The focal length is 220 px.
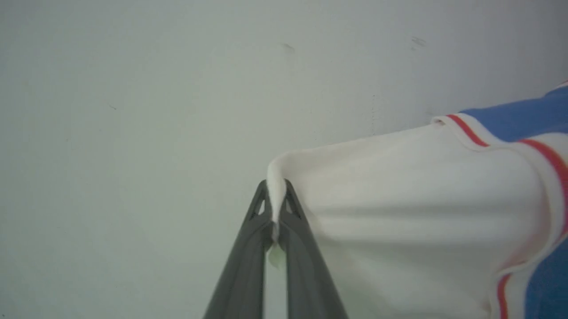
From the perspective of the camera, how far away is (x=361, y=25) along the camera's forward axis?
28.4cm

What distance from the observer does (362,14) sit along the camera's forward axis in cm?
28.2

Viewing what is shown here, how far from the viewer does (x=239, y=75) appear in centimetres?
29.2

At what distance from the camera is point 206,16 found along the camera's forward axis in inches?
11.20

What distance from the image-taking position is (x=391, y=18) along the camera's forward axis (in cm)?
27.8

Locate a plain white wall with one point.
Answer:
(132,110)
